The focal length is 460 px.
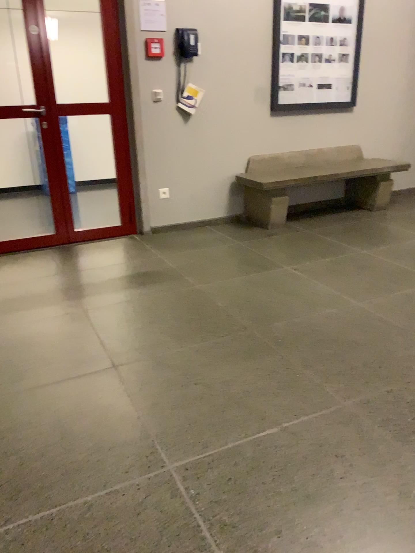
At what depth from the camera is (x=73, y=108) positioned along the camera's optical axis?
11.8ft

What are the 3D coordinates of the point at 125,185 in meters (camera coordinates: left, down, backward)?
(0.68, -0.71, -3.86)

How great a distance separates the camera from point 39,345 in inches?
89.2

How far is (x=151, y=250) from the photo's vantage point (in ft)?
12.1

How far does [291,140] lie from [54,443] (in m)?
3.69

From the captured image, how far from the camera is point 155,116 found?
3.83m

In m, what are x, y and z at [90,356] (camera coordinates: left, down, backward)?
(0.54, 0.40, -2.15)

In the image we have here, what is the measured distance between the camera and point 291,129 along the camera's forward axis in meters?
4.43

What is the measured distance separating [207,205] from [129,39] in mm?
1523

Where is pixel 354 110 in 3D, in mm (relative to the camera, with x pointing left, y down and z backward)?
(-1507, -1634, -4676)

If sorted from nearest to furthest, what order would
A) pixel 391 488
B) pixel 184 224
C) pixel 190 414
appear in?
pixel 391 488 < pixel 190 414 < pixel 184 224

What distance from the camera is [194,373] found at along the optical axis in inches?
78.8

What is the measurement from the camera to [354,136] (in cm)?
478

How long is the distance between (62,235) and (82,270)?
652 millimetres

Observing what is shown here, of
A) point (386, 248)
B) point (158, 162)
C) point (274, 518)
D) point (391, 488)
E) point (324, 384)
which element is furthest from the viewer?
point (158, 162)

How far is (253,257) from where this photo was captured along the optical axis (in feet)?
11.4

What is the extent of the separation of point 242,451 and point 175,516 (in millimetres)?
327

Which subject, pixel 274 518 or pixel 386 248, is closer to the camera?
pixel 274 518

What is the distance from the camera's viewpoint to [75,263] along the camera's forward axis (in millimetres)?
3426

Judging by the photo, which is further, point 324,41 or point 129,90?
point 324,41

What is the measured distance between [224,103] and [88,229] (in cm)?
163

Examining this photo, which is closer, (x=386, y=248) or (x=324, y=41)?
(x=386, y=248)

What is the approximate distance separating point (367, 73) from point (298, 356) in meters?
3.66
